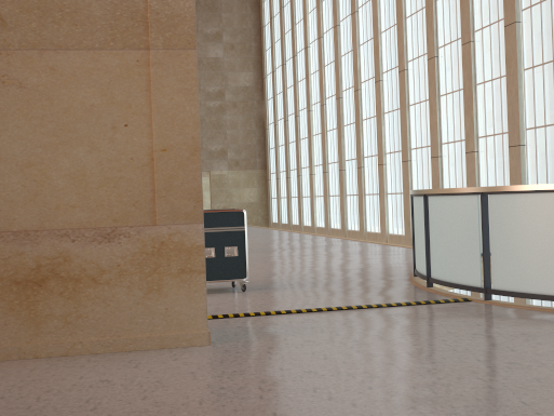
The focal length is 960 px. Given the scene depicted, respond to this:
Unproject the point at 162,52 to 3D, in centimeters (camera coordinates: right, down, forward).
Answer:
(-134, -183, 1135)

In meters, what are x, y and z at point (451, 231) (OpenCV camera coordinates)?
(2.88, 0.39, 15.57)

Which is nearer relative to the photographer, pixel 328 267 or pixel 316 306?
pixel 316 306

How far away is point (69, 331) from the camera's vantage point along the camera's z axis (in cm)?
1116

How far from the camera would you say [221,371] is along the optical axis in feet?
31.8

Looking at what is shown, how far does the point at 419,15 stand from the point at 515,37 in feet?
28.4

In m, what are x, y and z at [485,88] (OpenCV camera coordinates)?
(6.48, -3.73, 29.38)

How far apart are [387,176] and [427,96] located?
586cm

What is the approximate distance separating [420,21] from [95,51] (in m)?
25.3

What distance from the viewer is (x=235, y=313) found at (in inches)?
556

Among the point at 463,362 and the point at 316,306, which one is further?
the point at 316,306

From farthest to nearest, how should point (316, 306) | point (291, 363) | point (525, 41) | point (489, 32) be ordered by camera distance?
1. point (489, 32)
2. point (525, 41)
3. point (316, 306)
4. point (291, 363)

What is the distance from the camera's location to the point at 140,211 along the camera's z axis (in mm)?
11342

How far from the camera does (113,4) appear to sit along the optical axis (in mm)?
11271

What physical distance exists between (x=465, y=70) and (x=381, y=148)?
31.7ft

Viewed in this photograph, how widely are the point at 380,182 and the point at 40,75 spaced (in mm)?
29884

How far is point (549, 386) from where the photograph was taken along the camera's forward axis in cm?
816

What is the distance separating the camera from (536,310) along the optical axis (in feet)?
43.4

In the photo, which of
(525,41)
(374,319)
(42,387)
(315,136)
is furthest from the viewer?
(315,136)

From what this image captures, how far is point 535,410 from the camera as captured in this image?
7.32 meters

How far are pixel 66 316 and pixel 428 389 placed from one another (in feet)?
15.5

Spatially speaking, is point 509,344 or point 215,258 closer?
point 509,344

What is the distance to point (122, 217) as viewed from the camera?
445 inches
